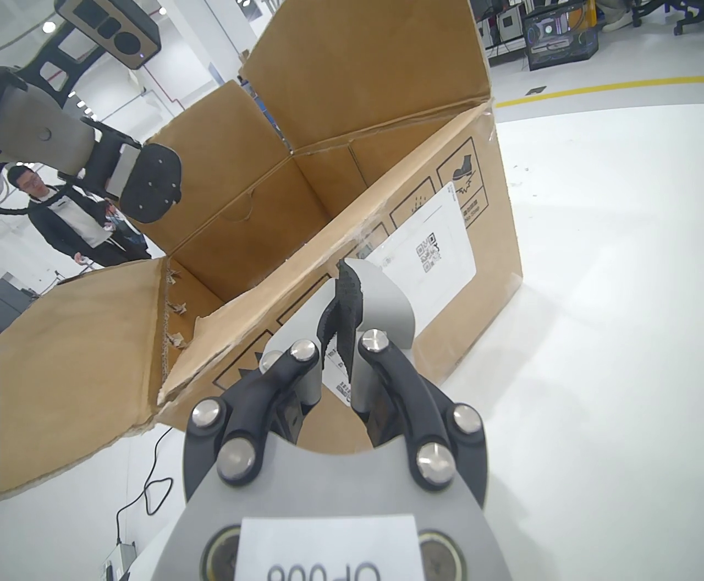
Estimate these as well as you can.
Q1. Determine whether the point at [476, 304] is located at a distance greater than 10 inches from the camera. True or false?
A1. False.

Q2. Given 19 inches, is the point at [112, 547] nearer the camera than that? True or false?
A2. False.

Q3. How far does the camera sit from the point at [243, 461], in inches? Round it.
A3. 2

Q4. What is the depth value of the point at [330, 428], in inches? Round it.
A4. 6

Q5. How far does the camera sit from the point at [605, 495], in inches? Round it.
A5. 5

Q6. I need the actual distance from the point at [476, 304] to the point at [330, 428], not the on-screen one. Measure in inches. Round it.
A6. 5

